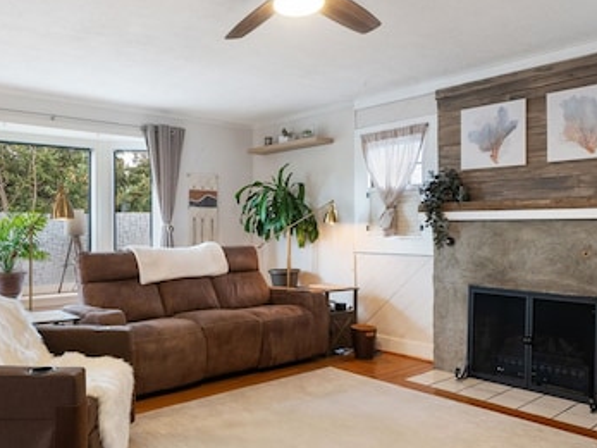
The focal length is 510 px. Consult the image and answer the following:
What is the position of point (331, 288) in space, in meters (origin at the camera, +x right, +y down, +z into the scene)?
(0.29, 0.64, 4.98)

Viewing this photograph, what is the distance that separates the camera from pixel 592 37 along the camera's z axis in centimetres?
388

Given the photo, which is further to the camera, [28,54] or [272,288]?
[272,288]

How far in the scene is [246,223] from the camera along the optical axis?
6.08 metres

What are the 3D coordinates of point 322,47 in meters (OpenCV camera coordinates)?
(0.15, -1.27, 3.80)

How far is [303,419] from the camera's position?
3.20m

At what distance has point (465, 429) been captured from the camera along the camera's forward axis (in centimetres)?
316

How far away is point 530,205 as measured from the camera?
4.08 meters

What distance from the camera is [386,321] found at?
17.1 feet

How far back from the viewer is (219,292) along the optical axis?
15.4ft

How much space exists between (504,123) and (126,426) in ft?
12.1

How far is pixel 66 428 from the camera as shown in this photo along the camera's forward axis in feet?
6.08

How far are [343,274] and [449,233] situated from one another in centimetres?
136

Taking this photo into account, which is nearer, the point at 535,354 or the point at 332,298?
the point at 535,354

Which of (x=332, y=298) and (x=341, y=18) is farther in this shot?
(x=332, y=298)

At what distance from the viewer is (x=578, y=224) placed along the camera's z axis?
3940 mm

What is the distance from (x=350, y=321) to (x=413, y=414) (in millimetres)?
1741

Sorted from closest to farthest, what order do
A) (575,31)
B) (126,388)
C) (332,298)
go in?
(126,388)
(575,31)
(332,298)

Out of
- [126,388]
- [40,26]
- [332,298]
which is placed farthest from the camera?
[332,298]

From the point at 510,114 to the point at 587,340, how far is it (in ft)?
5.96

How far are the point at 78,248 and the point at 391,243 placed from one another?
3.23 m

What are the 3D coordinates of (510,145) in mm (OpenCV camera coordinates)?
(1665, -616, 4400)

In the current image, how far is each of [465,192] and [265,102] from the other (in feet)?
7.10
